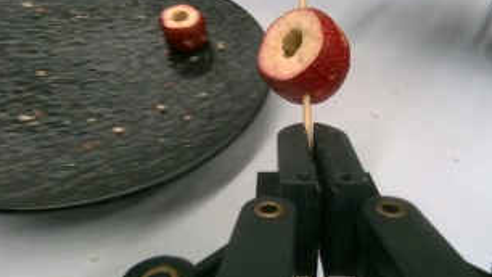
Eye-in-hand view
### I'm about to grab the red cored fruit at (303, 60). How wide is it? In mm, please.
26 mm wide.

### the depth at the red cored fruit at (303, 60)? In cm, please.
Estimated at 9.3 cm.

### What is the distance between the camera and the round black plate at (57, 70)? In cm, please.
The camera is 21.1 cm from the round black plate at (57, 70).

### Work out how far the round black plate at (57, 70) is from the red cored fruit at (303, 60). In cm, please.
It comes to 18.4 cm.

